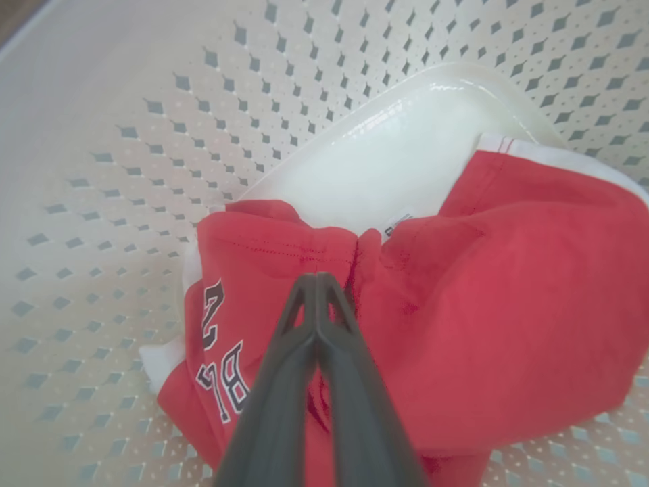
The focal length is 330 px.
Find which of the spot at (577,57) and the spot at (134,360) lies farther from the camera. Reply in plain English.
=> Of the spot at (577,57) and the spot at (134,360), the more distant from the viewpoint is the spot at (134,360).
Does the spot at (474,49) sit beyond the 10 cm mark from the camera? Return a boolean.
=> True
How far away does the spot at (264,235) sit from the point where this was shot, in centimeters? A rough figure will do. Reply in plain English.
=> The z-distance from the camera to the spot at (264,235) is 18 cm.
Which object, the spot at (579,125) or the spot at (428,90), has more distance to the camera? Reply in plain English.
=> Between the spot at (579,125) and the spot at (428,90), the one lying at greater depth is the spot at (428,90).
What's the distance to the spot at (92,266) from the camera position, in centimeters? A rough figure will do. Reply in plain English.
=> The spot at (92,266) has a depth from the camera of 17 cm.
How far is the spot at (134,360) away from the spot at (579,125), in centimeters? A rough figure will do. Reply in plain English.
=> The direct distance between the spot at (134,360) and the spot at (579,125) works out to 26 cm.
